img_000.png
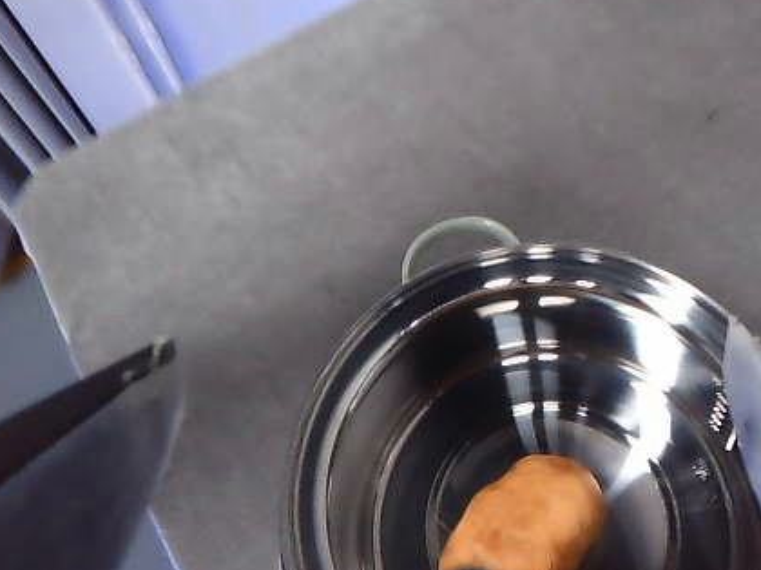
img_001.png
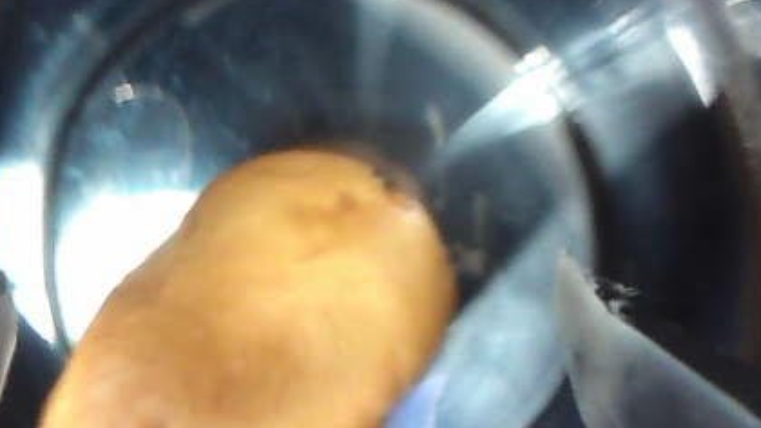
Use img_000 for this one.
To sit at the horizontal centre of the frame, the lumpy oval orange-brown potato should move left.
